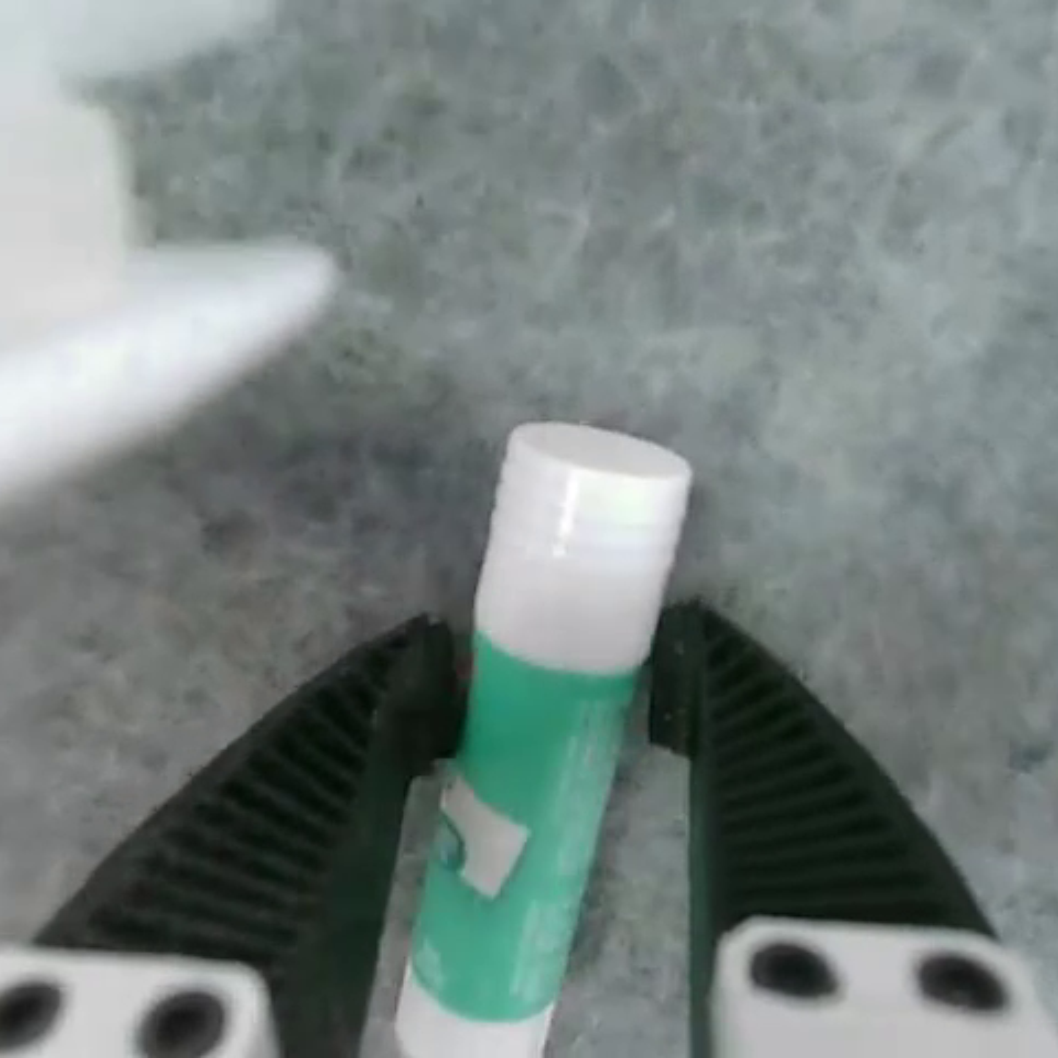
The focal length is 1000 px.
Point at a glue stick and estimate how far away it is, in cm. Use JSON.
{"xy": [591, 501], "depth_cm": 9.6}
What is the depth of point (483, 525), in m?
0.115
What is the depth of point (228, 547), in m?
0.118
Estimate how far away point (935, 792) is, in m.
0.123
